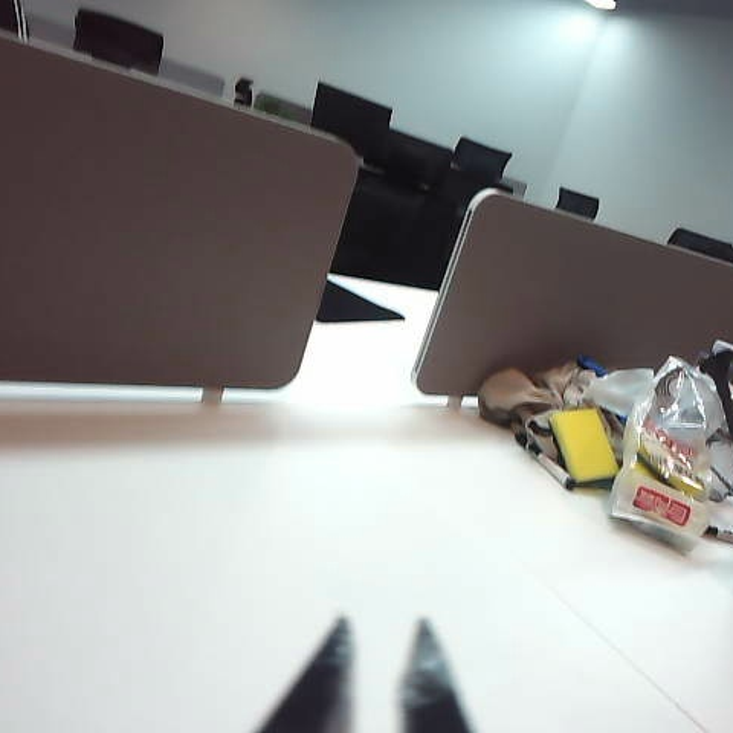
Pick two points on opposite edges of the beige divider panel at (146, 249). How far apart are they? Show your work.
Physical size: about 31.7 cm
Edges: (141, 383), (153, 79)
Size in pixels = sqrt((153 - 141)^2 + (383 - 79)^2) = 304 px
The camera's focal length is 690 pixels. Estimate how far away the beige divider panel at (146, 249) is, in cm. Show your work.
Depth = focal length * physical size / size in pixels = 690 * 31.7 / 304 = 72.0 cm
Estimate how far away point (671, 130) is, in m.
4.177
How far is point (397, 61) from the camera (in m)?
4.116
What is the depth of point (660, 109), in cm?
424.5
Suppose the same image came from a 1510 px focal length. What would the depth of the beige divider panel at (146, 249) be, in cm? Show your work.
Depth = focal length * physical size / size in pixels = 1510 * 31.7 / 304 = 157.5 cm
